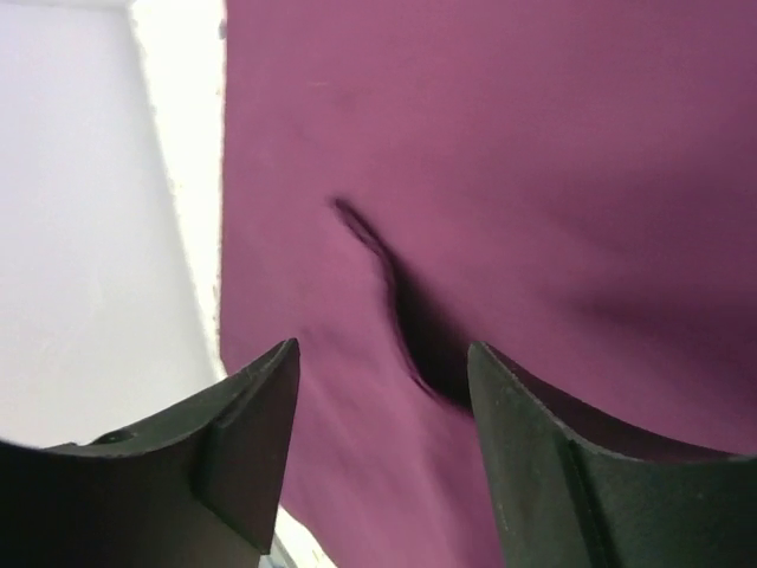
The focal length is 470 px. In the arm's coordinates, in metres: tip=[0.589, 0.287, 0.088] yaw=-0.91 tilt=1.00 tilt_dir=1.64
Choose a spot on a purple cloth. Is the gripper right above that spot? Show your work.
Purple cloth: at (548, 156)
Going straight down, the gripper lands at: (495, 305)
Offset right in the image ≈ 0.016 m
Offset up in the image ≈ 0.056 m
Image right, in the arm's axes = (cos(yaw), sin(yaw)) = (cos(-0.91), sin(-0.91)) = (0.614, -0.790)
Image up, in the arm's axes = (-sin(yaw), cos(yaw)) = (0.790, 0.614)
Move = offset right × image right + offset up × image up = 0.016 × (0.614, -0.790) + 0.056 × (0.790, 0.614) = (0.054, 0.022) m
Target = tip + move = (0.589, 0.287) + (0.054, 0.022) = (0.643, 0.309) m
Length of the move = √(0.054² + 0.022²) = 0.058 m
Lined up (within 0.02 m)? 0.058 ≥ 0.02, so no
